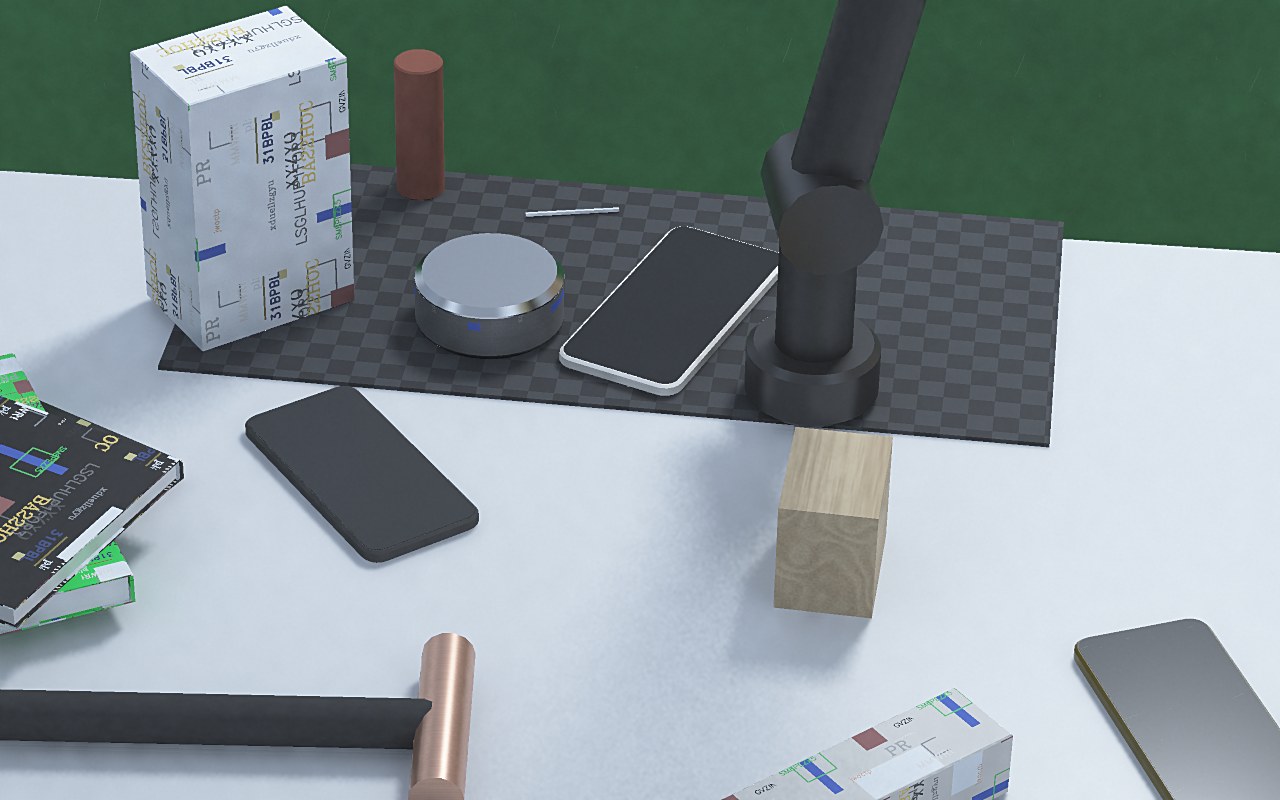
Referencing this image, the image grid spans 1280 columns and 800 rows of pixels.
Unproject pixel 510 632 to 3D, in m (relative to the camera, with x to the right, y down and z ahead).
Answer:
(-0.066, 0.119, 1.929)

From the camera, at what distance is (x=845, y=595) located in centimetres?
193.7

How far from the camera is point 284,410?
2.071 metres

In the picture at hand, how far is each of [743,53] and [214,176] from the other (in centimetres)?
62.2

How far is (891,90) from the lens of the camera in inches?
77.79

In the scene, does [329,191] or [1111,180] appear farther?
[1111,180]

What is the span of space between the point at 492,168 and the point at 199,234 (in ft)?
1.996

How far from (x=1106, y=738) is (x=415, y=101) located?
0.611m

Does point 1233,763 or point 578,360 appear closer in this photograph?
point 1233,763

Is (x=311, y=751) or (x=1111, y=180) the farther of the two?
(x=1111, y=180)

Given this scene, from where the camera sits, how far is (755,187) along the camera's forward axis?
265.7 centimetres

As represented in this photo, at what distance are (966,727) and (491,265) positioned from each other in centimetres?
46.7

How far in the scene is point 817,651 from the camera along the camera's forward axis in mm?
1920

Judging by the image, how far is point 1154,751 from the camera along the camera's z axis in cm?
184.8

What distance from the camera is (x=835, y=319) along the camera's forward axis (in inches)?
80.77

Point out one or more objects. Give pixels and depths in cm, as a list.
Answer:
- block (832, 522): 191.2 cm

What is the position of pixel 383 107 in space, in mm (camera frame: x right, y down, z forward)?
(-180, -206, 2648)

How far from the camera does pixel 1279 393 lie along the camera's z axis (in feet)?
6.938
